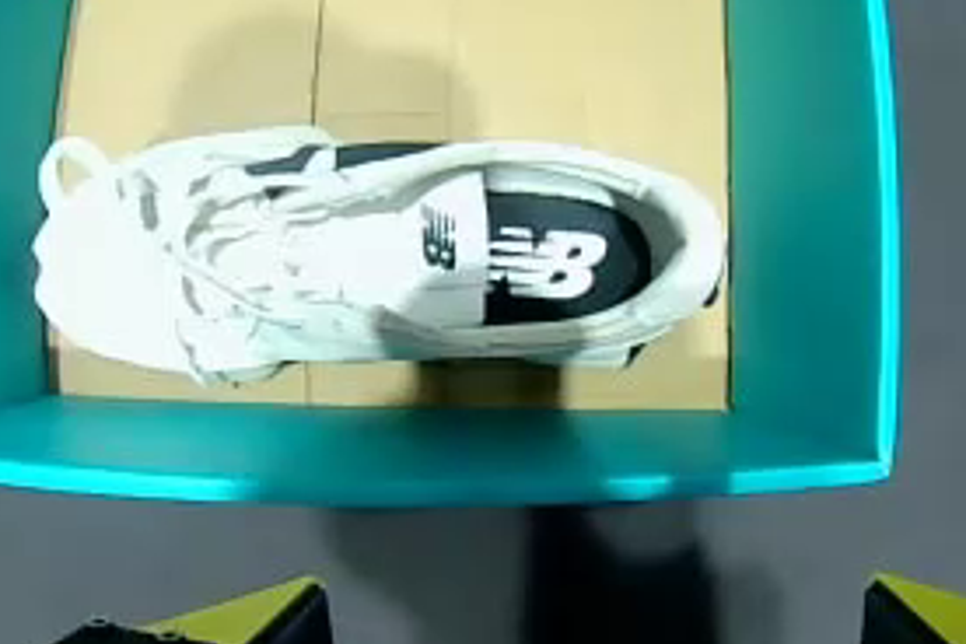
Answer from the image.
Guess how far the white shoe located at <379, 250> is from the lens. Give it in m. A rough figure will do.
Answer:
0.25 m or so.
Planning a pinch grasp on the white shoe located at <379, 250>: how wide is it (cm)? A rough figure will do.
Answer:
Around 7 cm across.
